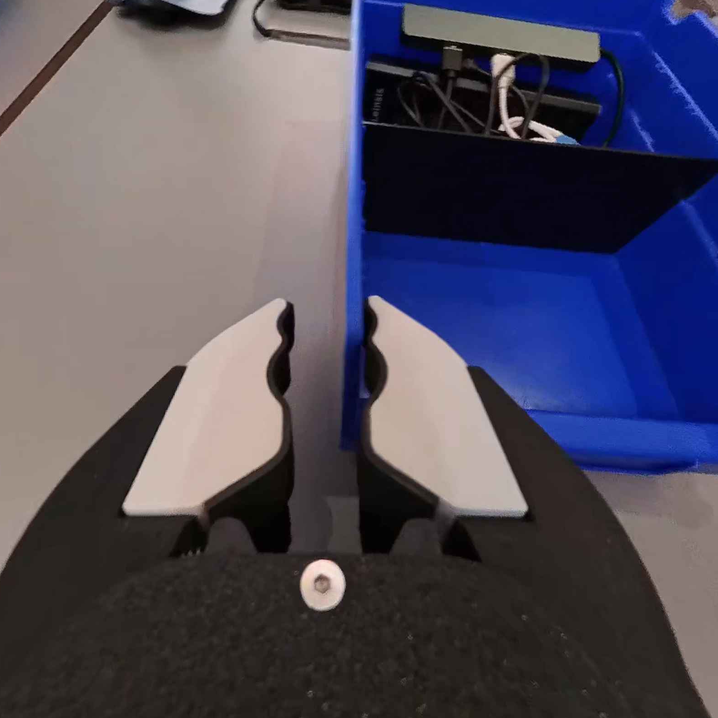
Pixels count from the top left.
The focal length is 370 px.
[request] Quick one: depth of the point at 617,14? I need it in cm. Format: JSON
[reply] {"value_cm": 25}
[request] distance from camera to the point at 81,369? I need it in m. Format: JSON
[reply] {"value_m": 0.18}
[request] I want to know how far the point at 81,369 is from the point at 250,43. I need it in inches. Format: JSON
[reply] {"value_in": 14}
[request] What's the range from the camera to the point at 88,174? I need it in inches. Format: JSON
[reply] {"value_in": 9}
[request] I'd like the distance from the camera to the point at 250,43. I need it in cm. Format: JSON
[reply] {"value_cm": 33}
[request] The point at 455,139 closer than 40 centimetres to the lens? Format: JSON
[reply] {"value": true}
